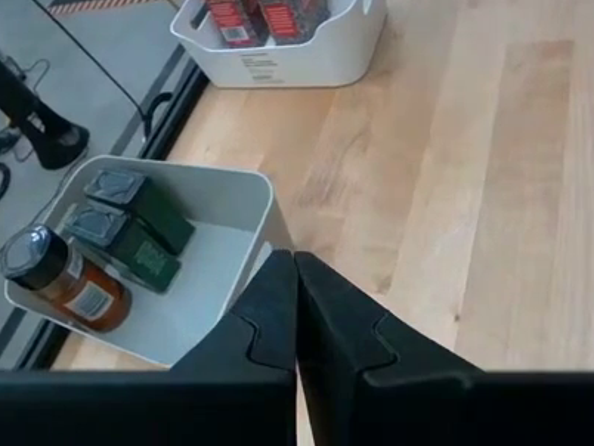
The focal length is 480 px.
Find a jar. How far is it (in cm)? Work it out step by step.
Location: (45, 266)
Endpoints: (50, 301), (83, 257)
Apparent span = √((83 - 50)² + (301 - 257)²) = 55 px
Actual span ≈ 3.8 cm
Distance from the camera = focal length · actual span / apparent span = 480 · 3.8 / 55 = 33.2 cm
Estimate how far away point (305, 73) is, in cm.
45.5
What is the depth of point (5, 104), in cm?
187.8
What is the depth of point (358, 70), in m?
0.448
